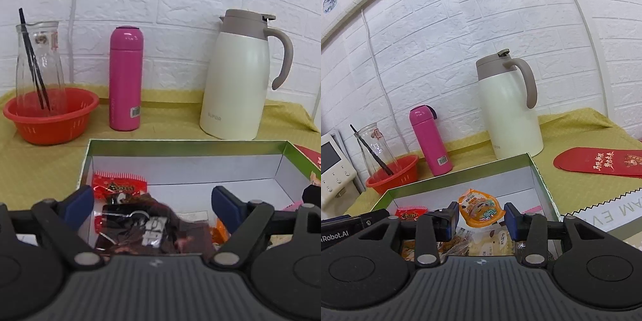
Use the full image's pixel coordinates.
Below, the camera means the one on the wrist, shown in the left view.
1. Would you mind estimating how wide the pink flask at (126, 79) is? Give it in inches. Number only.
2.4
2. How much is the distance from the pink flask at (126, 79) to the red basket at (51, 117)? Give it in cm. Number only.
15.4
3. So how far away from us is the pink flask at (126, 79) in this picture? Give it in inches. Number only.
16.6
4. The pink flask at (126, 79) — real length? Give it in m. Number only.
0.198
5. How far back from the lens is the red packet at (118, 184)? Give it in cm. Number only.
27.6
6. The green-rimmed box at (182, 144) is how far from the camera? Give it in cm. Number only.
28.6
